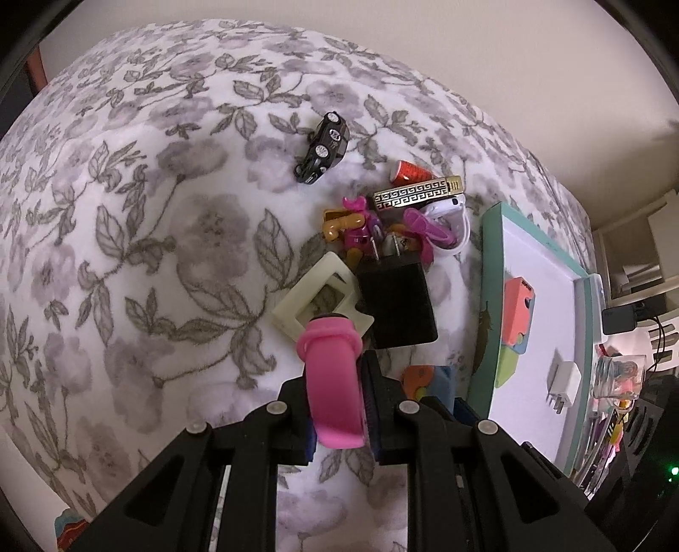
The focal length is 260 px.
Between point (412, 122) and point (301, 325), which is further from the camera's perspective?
point (412, 122)

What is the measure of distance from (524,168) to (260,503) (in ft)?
1.534

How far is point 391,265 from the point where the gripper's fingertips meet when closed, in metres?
0.058

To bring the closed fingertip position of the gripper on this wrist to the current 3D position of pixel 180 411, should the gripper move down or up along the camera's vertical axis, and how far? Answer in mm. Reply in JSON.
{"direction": "down", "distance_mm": 41}

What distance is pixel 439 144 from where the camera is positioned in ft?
0.802

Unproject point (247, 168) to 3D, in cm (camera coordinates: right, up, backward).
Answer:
(-7.1, 9.7, -18.0)

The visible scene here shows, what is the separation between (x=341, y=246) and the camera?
18.4 centimetres

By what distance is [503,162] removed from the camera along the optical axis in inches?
10.96

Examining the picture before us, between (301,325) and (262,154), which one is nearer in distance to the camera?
(301,325)

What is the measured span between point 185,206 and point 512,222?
30.4 cm

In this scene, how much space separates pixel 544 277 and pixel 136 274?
40.4 centimetres

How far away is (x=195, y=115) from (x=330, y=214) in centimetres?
17.5

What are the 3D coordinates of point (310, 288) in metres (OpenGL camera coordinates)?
(-0.016, 0.002, -0.143)

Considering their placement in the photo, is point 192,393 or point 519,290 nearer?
point 192,393

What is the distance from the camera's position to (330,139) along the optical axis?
0.559 ft

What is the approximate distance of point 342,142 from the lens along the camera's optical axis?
7.06 inches

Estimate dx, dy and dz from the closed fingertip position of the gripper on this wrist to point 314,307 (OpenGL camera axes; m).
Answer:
(-0.015, 0.025, -0.039)

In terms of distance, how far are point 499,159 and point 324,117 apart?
0.259m

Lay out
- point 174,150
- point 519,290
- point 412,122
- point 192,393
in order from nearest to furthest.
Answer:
point 192,393, point 174,150, point 519,290, point 412,122

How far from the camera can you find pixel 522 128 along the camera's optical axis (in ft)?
1.012

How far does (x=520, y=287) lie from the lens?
0.198 m

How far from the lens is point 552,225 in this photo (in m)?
0.285

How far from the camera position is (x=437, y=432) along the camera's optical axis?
6.4cm

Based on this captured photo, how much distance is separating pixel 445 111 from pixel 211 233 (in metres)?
0.330

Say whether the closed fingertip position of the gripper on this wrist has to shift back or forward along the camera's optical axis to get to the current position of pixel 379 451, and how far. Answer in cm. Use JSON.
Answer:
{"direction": "back", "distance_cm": 6.6}

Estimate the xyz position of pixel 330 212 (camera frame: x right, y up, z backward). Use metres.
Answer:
(-0.005, 0.053, -0.168)

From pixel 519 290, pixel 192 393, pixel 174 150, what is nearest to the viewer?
pixel 192 393
